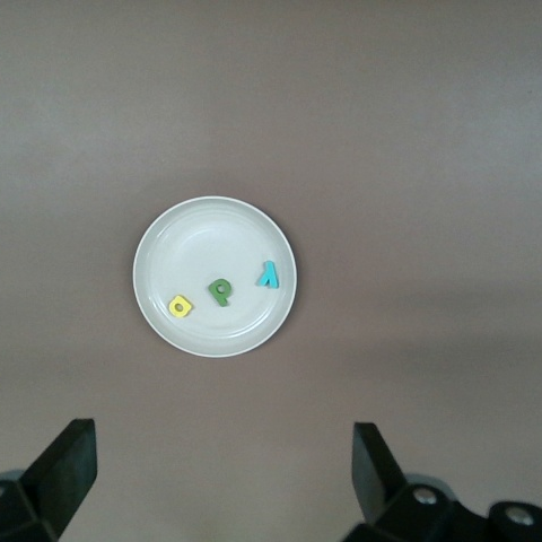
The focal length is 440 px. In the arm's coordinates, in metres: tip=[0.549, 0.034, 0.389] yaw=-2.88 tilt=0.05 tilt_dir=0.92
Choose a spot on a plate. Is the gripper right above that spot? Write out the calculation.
Plate: pixel (210, 239)
Going straight down, the gripper lands at: (257, 275)
Gap right in the image ≈ -0.058 m
Gap up in the image ≈ 0.045 m
Image right, in the arm's axes = (cos(yaw), sin(yaw)) = (cos(-2.88), sin(-2.88)) = (-0.966, -0.259)
Image up, in the arm's axes = (-sin(yaw), cos(yaw)) = (0.259, -0.966)
Move = gap right × image right + gap up × image up = -0.058 × (-0.966, -0.259) + 0.045 × (0.259, -0.966) = (0.068, -0.028) m
New position = tip + move = (0.549, 0.034) + (0.068, -0.028) = (0.617, 0.006) m
Length of the move = √(0.068² + (-0.028)²) = 0.074 m
Lined up (within 0.02 m)? 0.074 ≥ 0.02, so no
